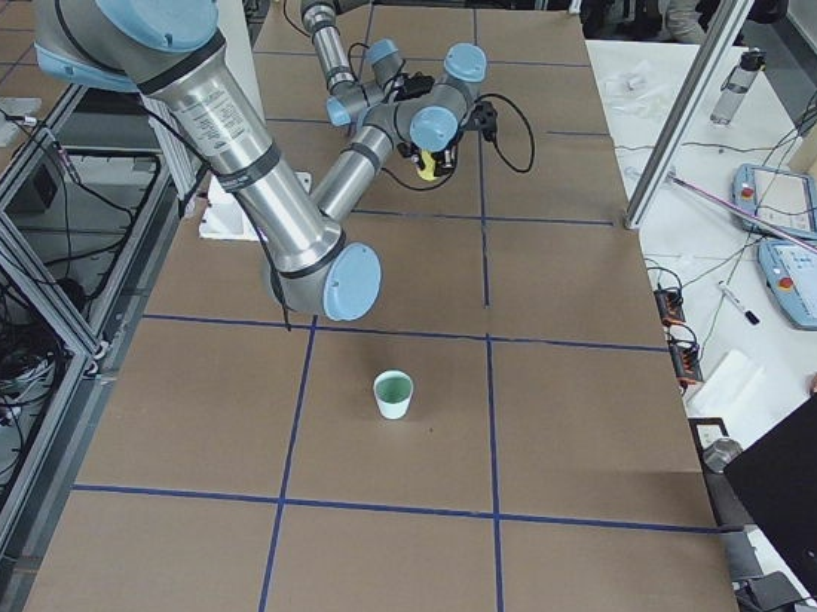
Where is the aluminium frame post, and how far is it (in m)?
(730, 25), 1.016 m
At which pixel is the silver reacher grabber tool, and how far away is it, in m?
(785, 232), 1.519 m
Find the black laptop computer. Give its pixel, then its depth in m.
(799, 484), 0.831 m
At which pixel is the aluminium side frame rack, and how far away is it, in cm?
(27, 282), 175.9 cm
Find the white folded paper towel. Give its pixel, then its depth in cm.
(737, 388), 126.4 cm
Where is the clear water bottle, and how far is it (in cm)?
(736, 86), 182.5 cm
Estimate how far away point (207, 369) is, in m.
1.188
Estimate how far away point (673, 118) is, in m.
1.196
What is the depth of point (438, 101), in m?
0.971
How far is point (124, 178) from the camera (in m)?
2.669
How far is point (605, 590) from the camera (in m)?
0.932
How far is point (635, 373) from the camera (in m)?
1.183
